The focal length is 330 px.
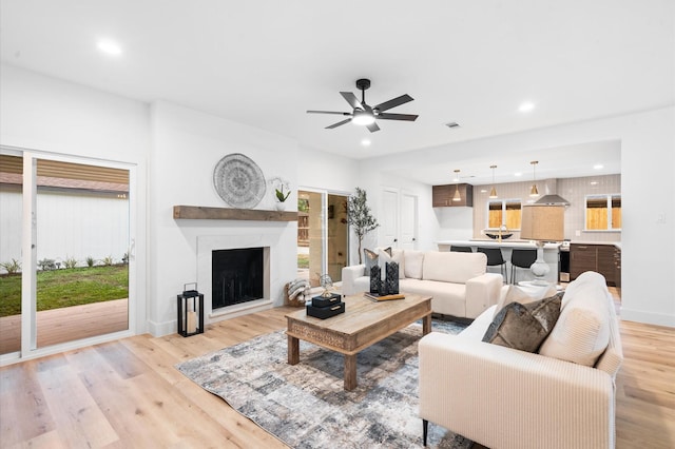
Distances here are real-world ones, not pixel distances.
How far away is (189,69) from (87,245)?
222cm

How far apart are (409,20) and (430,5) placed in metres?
0.19

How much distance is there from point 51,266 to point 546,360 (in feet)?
14.1

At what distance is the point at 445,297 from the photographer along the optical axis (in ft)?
13.2

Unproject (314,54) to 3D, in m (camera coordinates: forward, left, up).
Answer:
(2.79, 0.19, 1.46)

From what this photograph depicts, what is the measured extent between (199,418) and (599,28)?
12.8ft

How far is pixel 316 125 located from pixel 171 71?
2.07 metres

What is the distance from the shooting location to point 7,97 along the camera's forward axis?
2.96 m

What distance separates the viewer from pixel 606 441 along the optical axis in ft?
4.31

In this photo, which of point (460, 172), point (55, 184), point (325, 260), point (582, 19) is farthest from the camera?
point (460, 172)

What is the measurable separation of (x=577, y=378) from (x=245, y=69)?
3287 mm

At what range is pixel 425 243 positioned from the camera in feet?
29.6

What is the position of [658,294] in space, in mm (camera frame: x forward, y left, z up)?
(3994, -3928, -858)

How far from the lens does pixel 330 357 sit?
300 centimetres

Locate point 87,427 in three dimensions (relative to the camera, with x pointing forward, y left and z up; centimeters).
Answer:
(205, 157, -128)

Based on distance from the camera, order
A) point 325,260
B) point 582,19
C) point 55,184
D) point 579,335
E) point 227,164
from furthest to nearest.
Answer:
point 325,260
point 227,164
point 55,184
point 582,19
point 579,335

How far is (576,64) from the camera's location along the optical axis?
9.57 feet

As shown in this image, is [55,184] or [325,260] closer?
[55,184]

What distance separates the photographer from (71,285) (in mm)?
3699

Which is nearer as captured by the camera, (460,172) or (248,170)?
(248,170)

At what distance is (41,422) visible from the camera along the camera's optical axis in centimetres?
211

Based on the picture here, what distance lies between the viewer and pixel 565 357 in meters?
1.53

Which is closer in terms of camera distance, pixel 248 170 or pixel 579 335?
pixel 579 335
